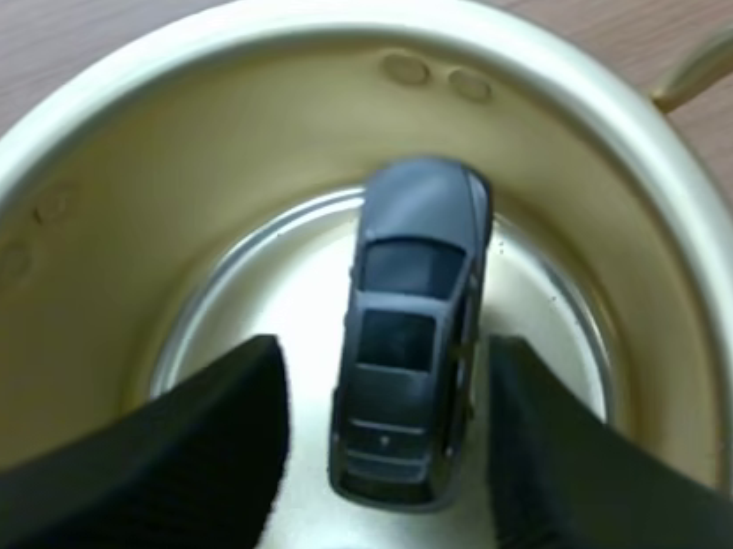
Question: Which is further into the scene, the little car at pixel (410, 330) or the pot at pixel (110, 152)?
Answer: the pot

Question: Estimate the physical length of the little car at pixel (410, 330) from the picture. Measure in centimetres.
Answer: about 6.0 centimetres

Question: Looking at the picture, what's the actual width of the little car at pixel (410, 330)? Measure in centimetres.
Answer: about 2.3 centimetres

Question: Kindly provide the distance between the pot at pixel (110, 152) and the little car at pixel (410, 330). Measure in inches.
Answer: about 3.3 inches

